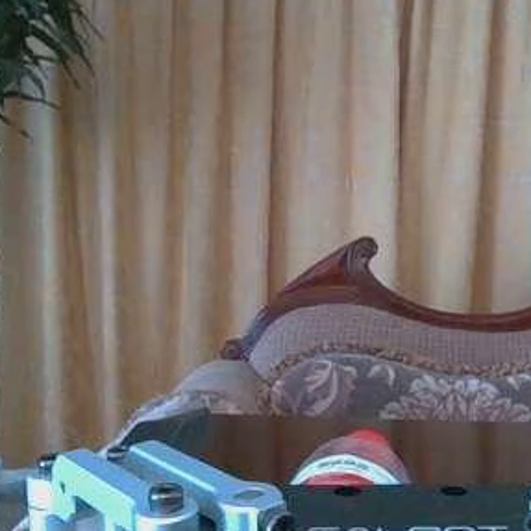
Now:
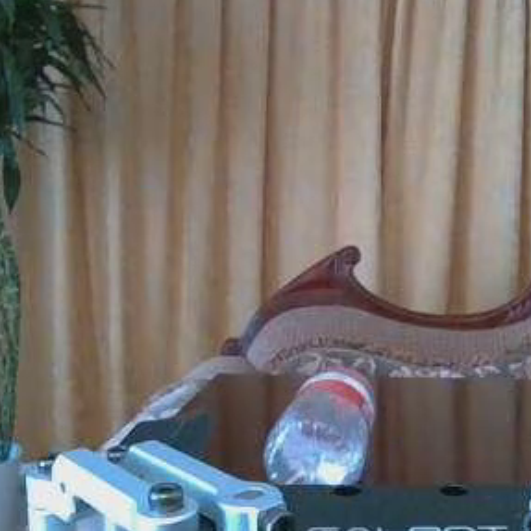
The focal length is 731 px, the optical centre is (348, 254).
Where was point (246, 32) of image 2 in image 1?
[251, 1]
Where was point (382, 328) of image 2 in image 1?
[401, 330]
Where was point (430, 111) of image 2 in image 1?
[453, 88]
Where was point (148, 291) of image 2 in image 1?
[145, 285]
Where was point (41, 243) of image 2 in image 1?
[29, 233]
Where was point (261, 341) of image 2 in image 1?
[266, 344]
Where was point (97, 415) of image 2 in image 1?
[90, 420]
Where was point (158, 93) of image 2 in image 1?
[155, 69]
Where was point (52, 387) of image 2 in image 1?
[42, 389]
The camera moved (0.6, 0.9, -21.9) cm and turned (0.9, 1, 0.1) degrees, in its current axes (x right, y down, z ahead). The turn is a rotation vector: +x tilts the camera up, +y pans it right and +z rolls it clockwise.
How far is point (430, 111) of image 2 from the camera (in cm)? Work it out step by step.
In image 1: (453, 88)
Lens distortion: small
With the camera's turn undone = (453, 88) rotated by (-0.9, -1, -0.1) degrees = (439, 100)
Shift in y = 100 - 111 = -11 px
Pixels from centre = 100 - 254 = -154 px
Depth = (focal length * move down - pixels from centre * move ahead) / shift = (731 * 0.9 - (-154) * (-21.9)) / (-11) = (657.9 - 3372.6) / (-11) = -2714.7 / (-11) = 246.8 cm
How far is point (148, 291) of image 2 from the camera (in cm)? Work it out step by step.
In image 1: (145, 285)
Lens distortion: small
With the camera's turn undone = (145, 285) rotated by (-0.9, -1, -0.1) degrees = (131, 297)
Shift in x = 131 - 148 = -17 px
Pixels from centre = 131 - 348 = -217 px
Depth = (focal length * move right - pixels from centre * move ahead) / shift = (731 * 0.6 - (-217) * (-21.9)) / (-17) = (438.6 - 4752.3) / (-17) = -4313.7 / (-17) = 253.7 cm
